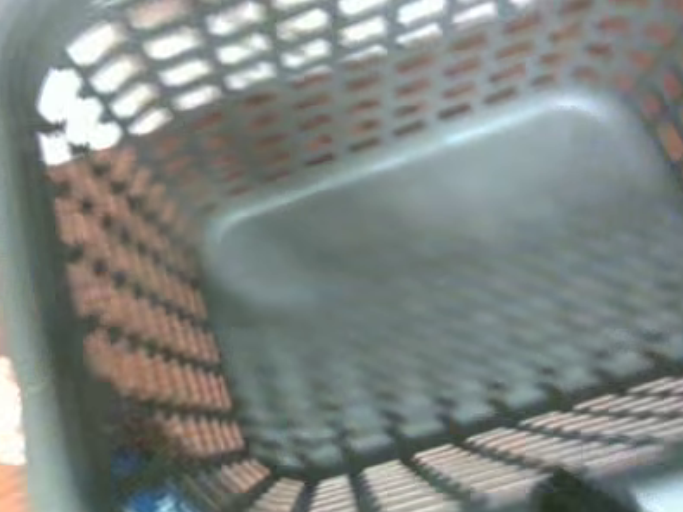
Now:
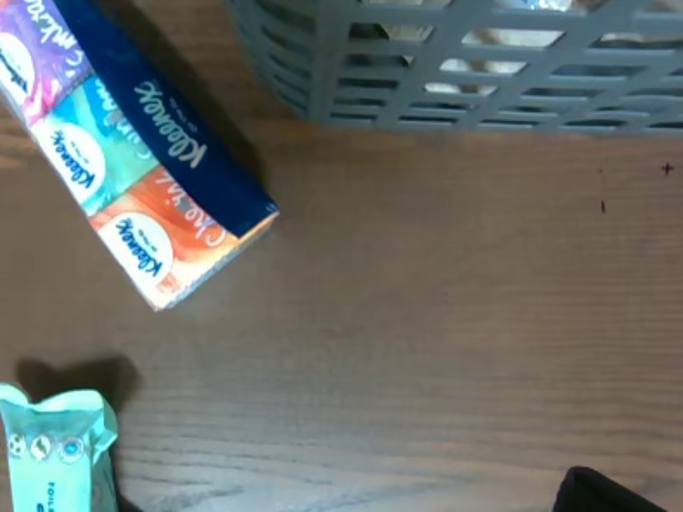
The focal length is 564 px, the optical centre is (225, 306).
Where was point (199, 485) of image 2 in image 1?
out of view
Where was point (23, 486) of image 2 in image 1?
out of view
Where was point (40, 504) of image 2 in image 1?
out of view
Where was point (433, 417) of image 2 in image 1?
out of view
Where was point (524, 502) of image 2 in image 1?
out of view
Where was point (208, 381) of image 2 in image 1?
out of view
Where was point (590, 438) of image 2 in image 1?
out of view
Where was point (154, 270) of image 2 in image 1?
out of view
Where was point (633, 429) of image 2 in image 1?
out of view
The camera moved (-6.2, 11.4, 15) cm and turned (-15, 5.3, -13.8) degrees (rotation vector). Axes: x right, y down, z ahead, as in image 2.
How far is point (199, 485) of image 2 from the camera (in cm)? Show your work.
In image 1: out of view, so can't triangulate
Depth ~ 31.1 cm
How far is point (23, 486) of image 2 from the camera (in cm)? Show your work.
In image 1: out of view, so can't triangulate
Depth ~ 27.8 cm
